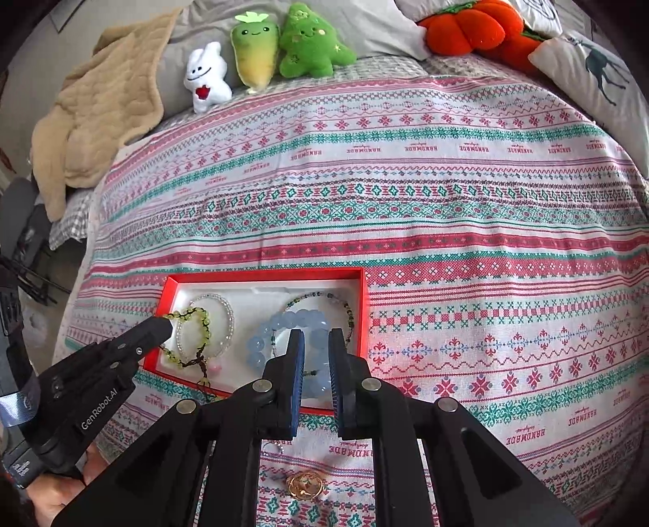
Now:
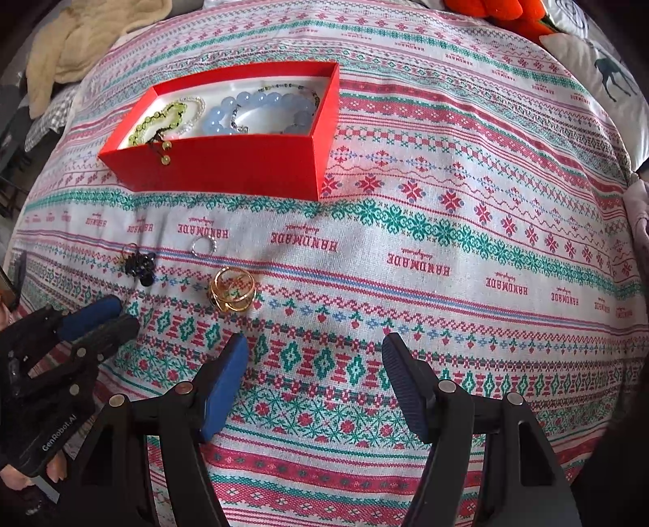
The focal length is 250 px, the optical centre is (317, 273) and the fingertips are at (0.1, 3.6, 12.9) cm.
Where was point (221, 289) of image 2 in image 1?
[294, 478]
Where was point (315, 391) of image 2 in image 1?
out of view
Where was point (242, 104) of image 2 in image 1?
[276, 328]
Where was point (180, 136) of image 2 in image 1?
[221, 357]
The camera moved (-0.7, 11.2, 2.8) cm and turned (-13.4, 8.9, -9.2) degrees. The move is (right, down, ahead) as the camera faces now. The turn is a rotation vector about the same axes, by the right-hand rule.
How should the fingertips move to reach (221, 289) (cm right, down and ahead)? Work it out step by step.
Match in image 1: (294, 478)
Lens distortion: too large to triangulate
Depth: about 14.8 cm
Right of the camera: about -6.0 cm
Down from the camera: about 1.0 cm
Offset = (right, down, depth) - fingertips = (-6.0, 1.0, 14.8) - (0.1, 3.6, 12.9) = (-6.1, -2.6, 1.9) cm
If I closed now, would that point be between the fingertips? no
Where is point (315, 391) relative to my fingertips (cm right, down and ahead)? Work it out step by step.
Match in image 1: out of view, so can't triangulate
Depth: about 11.9 cm
Right of the camera: about -0.1 cm
Down from the camera: about 6.1 cm
Offset = (right, down, depth) - fingertips = (-0.1, 6.1, 11.9) - (0.1, 3.6, 12.9) = (-0.2, 2.5, -1.0) cm
If I closed now, would that point be between the fingertips? no
